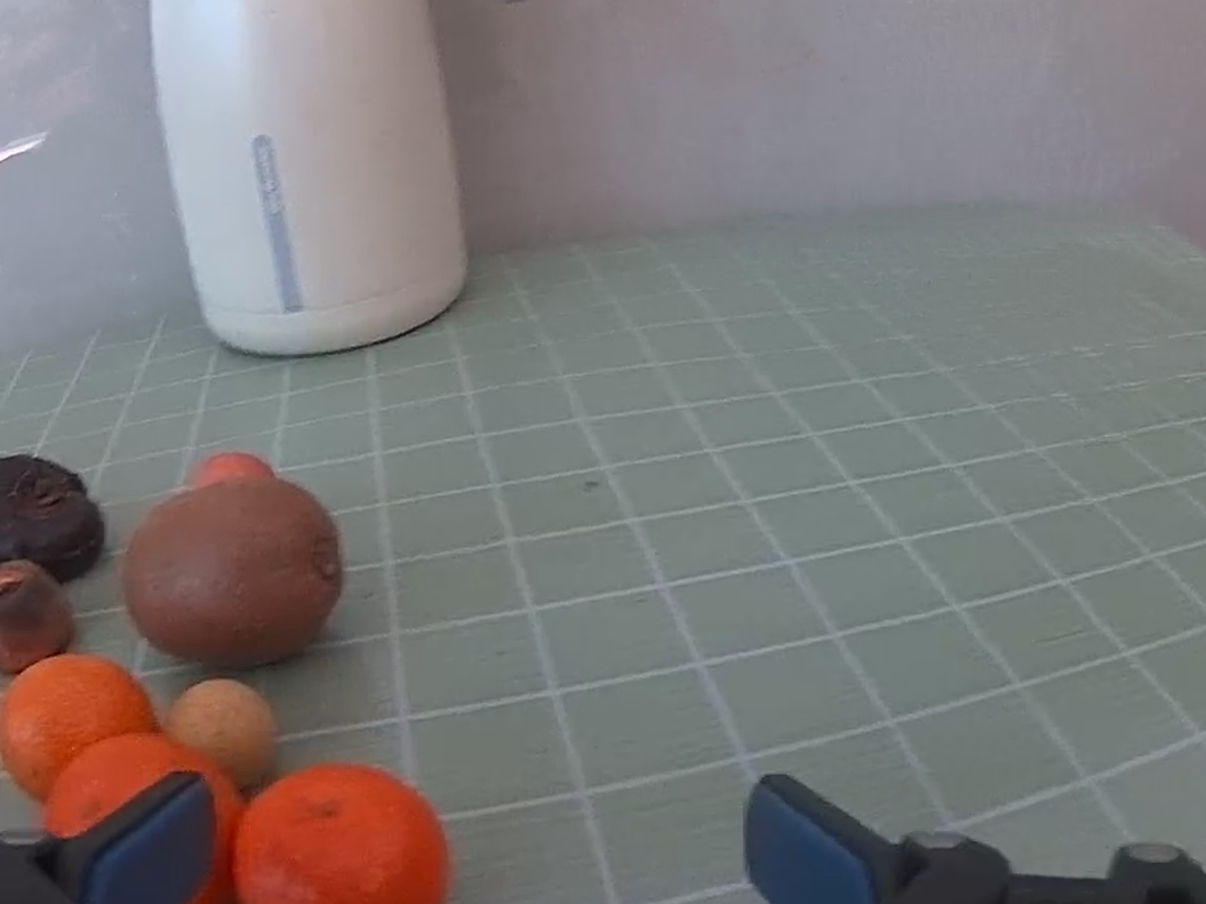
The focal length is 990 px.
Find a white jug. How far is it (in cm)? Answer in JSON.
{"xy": [310, 89], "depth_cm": 36.7}
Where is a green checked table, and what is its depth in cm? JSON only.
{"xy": [909, 515], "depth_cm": 28.1}
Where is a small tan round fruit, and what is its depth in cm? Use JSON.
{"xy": [224, 731], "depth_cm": 21.0}
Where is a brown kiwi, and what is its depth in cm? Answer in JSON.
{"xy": [233, 575], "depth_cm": 23.5}
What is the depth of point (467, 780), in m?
0.219
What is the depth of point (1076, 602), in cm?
23.7
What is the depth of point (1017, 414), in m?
0.323
